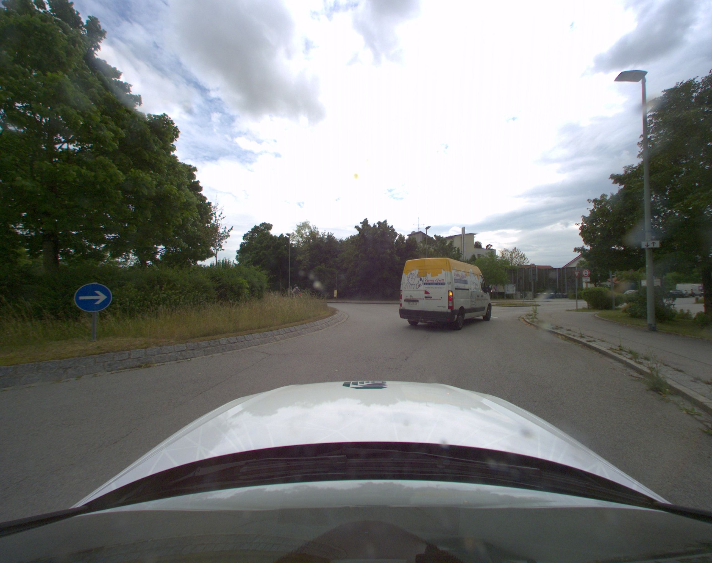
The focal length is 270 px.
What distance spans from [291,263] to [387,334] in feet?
105

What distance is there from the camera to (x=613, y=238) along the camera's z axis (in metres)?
11.5

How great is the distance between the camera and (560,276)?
1851 inches

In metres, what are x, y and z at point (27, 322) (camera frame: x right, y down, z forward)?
(-7.76, 0.97, 6.19)

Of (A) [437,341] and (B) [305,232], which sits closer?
(A) [437,341]

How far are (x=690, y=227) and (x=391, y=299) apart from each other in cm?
2432

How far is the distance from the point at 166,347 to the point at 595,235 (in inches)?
627

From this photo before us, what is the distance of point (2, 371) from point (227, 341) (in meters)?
3.12

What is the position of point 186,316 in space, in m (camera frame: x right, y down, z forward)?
(-5.16, 1.06, 7.88)

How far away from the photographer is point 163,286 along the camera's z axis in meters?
8.82

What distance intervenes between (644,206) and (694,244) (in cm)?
199

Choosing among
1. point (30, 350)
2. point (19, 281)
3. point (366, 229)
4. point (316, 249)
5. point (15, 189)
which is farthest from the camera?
point (316, 249)

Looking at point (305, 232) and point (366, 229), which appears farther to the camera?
point (305, 232)

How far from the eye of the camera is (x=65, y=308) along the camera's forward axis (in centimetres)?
700

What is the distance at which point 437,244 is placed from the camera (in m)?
32.6

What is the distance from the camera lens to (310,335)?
776cm

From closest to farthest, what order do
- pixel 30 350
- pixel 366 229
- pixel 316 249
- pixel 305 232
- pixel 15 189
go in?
pixel 30 350 → pixel 15 189 → pixel 366 229 → pixel 316 249 → pixel 305 232

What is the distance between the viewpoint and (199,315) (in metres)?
8.08

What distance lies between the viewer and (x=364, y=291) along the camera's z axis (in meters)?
32.2

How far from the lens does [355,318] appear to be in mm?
11935

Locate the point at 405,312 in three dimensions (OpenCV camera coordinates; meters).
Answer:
(1.56, 1.11, 9.33)

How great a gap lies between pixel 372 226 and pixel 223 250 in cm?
1942

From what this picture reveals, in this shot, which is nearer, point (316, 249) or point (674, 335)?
point (674, 335)
